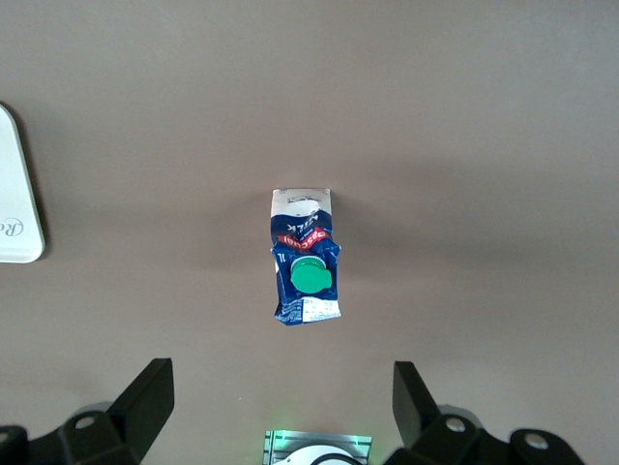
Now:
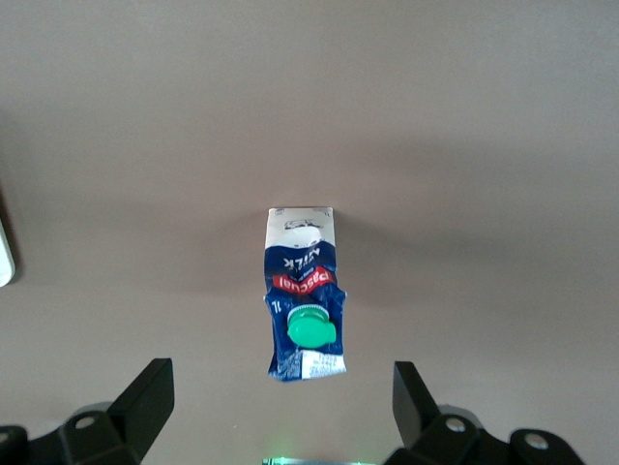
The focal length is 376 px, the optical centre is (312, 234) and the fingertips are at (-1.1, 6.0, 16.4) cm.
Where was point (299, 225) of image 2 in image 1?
[300, 199]
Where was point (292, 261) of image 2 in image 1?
[294, 226]
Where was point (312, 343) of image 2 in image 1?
[312, 289]
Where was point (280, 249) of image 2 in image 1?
[283, 217]
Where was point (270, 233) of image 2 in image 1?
[275, 207]
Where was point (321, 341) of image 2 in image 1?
[319, 287]
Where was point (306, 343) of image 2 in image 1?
[306, 288]
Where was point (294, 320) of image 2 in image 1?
[296, 267]
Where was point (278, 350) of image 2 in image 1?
[282, 294]
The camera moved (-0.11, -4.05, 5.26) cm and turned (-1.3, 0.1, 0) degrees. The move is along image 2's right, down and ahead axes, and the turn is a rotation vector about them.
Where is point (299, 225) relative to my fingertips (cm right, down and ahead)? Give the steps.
Same point in image 1: (300, 199)
Lens distortion: small
With the camera's turn undone = (300, 199) rotated by (1.3, -0.1, 0) degrees = (299, 190)
Parallax in y = 190 - 225 = -35 px
Pixels from centre = 190 - 234 = -44 px
Depth = (focal length * move down - pixels from centre * move ahead) / parallax = (376 * (-4.05) - (-44) * 5.26) / (-35) = (-1522.8 - (-231.44)) / (-35) = -1291.36 / (-35) = 36.9 cm
Right of the camera = (x - centre x) * depth / focal length = (299 - 312) * 36.9 / 376 = -1.3 cm
Down from the camera = (y - centre y) * depth / focal length = (225 - 234) * 36.9 / 376 = -0.9 cm
Offset = (right, down, depth) - fingertips = (-1.3, -0.9, 36.9) - (-1.1, 6.0, 16.4) = (-0.2, -6.9, 20.5) cm
Would the fingertips close on that exact spot? no
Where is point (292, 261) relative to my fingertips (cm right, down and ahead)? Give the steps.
Same point in image 1: (294, 226)
Lens distortion: small
With the camera's turn undone = (294, 226) rotated by (1.3, -0.1, 0) degrees = (293, 217)
Parallax in y = 217 - 261 = -44 px
Pixels from centre = 217 - 234 = -17 px
Depth = (focal length * move down - pixels from centre * move ahead) / parallax = (376 * (-4.05) - (-17) * 5.26) / (-44) = (-1522.8 - (-89.42)) / (-44) = -1433.38 / (-44) = 32.6 cm
Right of the camera = (x - centre x) * depth / focal length = (292 - 312) * 32.6 / 376 = -1.7 cm
Down from the camera = (y - centre y) * depth / focal length = (261 - 234) * 32.6 / 376 = 2.3 cm
Offset = (right, down, depth) - fingertips = (-1.7, 2.3, 32.6) - (-1.1, 6.0, 16.4) = (-0.6, -3.7, 16.2) cm
Would the fingertips close on that exact spot? no
